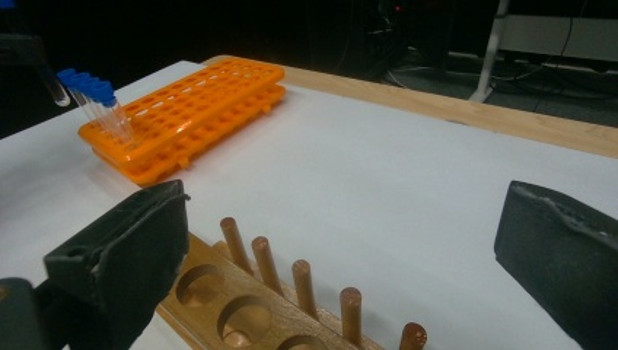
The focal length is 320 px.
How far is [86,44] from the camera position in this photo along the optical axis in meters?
1.009

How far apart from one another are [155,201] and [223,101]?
13.00 inches

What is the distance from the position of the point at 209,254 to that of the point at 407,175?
21.7 cm

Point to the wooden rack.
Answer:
[248,312]

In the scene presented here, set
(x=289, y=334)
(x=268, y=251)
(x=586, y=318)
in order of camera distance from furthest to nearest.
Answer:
1. (x=268, y=251)
2. (x=289, y=334)
3. (x=586, y=318)

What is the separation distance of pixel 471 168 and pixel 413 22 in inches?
75.56

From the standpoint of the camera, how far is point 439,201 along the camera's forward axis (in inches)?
11.19

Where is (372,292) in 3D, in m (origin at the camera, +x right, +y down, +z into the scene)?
(0.046, 0.084, 0.227)

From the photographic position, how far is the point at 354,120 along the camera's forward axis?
0.404 metres

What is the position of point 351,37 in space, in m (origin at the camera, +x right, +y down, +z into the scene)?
(0.212, -0.668, 1.539)

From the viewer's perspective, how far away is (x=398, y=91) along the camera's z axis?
494 millimetres

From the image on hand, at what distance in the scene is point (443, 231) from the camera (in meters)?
0.259

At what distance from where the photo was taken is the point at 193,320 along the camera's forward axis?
0.135m

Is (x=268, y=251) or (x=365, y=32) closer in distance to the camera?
(x=268, y=251)

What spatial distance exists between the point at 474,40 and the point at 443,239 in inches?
81.46

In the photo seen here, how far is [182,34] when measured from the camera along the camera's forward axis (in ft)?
4.358

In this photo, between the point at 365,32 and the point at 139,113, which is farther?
the point at 365,32

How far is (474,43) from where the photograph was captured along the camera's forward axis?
1915 mm
